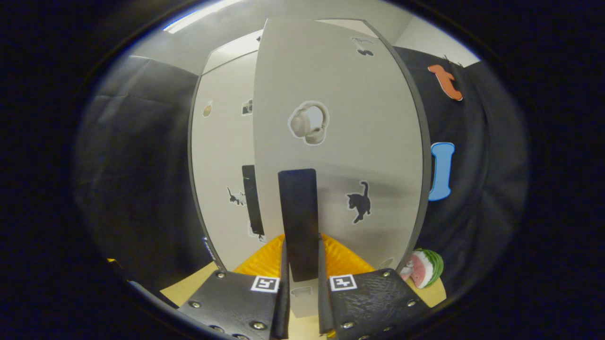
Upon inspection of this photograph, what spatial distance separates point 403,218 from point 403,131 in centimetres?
12.9

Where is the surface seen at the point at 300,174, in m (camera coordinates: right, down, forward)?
(-0.003, 0.001, 0.120)

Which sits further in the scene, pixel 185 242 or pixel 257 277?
pixel 185 242

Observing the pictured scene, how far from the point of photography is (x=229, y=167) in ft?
0.907

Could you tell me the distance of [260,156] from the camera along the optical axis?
0.488 feet

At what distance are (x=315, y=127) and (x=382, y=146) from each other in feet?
0.260

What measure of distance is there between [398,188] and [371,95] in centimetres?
13.3

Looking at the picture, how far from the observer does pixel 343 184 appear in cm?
15.0

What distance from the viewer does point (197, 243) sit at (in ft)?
2.039

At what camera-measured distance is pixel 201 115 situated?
28.4cm

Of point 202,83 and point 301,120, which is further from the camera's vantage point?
point 202,83

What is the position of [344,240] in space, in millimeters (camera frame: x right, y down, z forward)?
(46, 86, 152)

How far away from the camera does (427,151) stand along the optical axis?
0.155 meters

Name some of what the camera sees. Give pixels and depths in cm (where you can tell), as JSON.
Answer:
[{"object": "handle", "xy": [298, 217], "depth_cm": 11.7}, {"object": "watermelon slice", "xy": [423, 268]}]

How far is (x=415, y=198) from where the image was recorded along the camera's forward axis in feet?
0.527

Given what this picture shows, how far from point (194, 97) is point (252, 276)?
463 mm

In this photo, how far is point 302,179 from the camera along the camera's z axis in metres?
0.119
